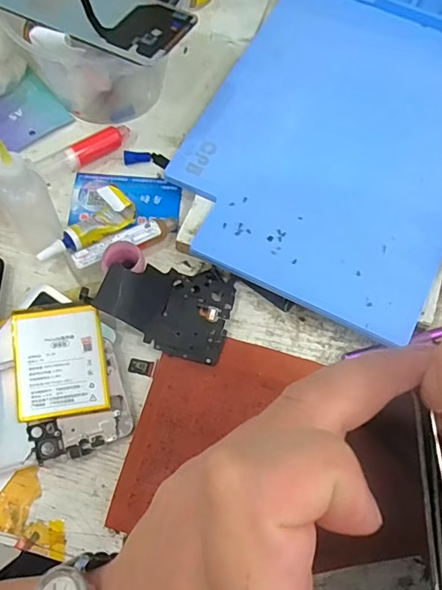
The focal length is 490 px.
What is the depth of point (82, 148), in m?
0.404
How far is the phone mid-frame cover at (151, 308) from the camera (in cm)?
35.8
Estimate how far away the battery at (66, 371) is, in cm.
33.9
